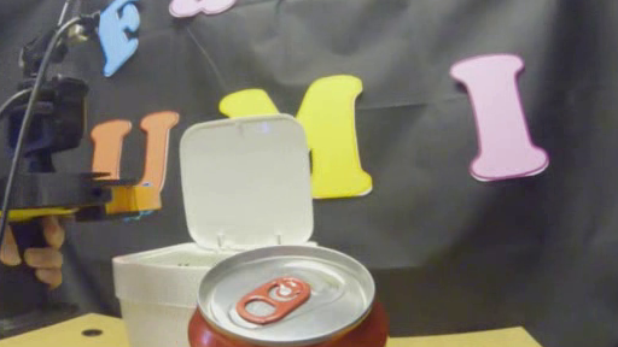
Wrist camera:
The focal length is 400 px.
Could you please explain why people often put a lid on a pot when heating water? A lid keeps the heat in, so the water boils sooner.
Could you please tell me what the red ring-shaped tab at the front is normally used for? Opening a drink can
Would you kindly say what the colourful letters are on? The black backdrop
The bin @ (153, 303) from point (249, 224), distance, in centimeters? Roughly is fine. 21 centimetres.
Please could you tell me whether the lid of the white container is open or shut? Open
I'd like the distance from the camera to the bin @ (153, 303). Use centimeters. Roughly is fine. 34 centimetres.
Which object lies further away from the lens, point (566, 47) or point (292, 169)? Point (566, 47).
